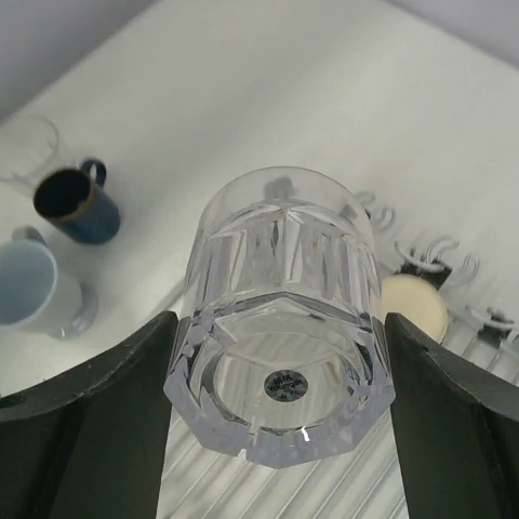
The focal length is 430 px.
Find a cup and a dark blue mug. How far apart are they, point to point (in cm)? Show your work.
Cup: pixel (20, 289), depth ≈ 41.9 cm
Dark blue mug: pixel (70, 199), depth ≈ 46.5 cm
Difference across the image ≈ 10.0 cm
Depth difference = 46.5 − 41.9 = 4.6 cm
Straight-line distance = √(difference across the image² + depth difference²) = √(10.0² + 4.6²) = 11.0 cm
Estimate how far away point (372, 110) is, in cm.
54.0
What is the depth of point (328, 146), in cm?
52.5
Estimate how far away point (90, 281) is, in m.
0.481
